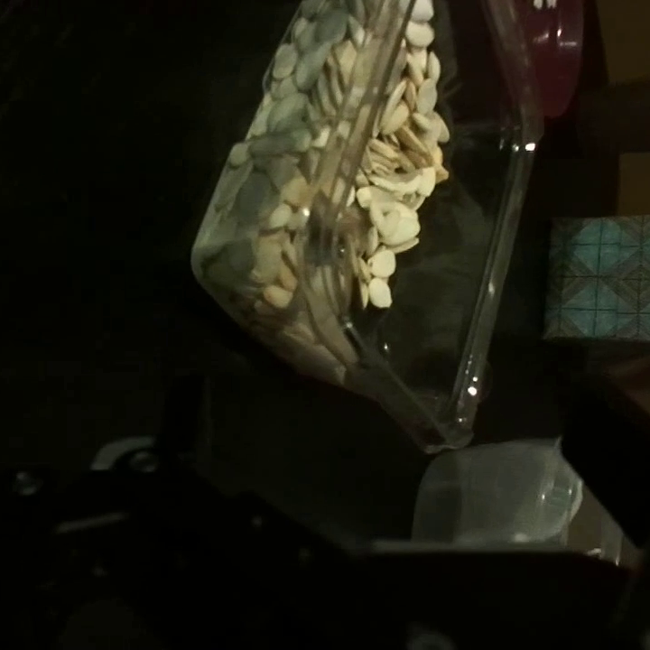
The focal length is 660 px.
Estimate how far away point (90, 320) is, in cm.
20.2
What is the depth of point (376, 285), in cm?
28.8
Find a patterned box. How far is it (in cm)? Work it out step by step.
Position in the image: (641, 267)
Opposite edges: (635, 343), (645, 216)
Size in the image = sqrt((645 - 635)**2 + (343 - 216)**2) = 127 px
Actual size ~ 10.3 cm
Distance from the camera = focal length * actual size / size in the image = 660 * 10.3 / 127 = 53.5 cm
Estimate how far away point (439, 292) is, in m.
0.293
